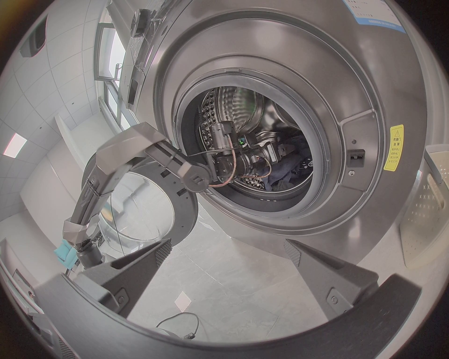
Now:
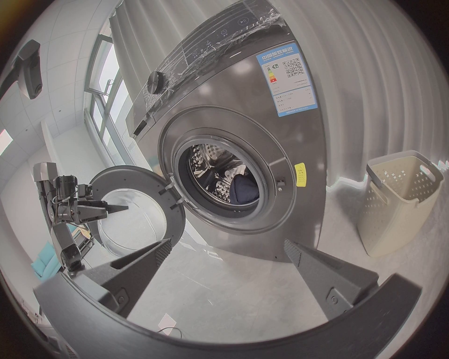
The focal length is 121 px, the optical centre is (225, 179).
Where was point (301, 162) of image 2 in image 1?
[400, 124]
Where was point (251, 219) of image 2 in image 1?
[288, 215]
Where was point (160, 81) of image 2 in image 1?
[143, 17]
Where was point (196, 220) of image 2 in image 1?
[211, 208]
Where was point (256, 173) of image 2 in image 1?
[315, 137]
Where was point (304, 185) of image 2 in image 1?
[393, 169]
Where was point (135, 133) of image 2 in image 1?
[131, 102]
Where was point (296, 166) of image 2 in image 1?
[392, 130]
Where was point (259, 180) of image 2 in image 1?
[317, 151]
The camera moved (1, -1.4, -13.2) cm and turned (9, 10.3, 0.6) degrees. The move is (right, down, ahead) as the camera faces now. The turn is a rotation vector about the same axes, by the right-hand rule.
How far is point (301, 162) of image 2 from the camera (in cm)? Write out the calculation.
Match in image 1: (400, 124)
Lens distortion: too large to triangulate
Depth: about 20.6 cm
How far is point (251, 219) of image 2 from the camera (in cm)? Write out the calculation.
Match in image 1: (288, 215)
Lens distortion: too large to triangulate
Depth: about 37.6 cm
